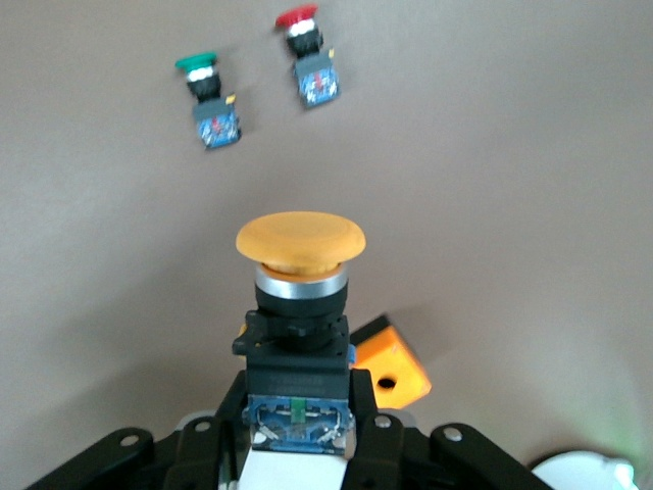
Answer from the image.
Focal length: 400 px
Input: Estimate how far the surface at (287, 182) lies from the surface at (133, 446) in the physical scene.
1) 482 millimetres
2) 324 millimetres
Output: 2)
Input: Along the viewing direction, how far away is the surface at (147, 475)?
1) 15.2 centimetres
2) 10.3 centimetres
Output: 2)
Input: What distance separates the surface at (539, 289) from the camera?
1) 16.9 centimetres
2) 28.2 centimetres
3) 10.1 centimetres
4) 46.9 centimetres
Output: 4)
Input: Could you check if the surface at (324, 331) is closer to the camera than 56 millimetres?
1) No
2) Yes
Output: 1)
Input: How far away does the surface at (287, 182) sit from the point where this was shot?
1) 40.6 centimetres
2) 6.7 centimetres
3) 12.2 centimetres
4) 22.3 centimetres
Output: 1)
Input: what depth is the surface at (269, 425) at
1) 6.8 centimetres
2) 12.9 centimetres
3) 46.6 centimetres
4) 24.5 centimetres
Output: 2)
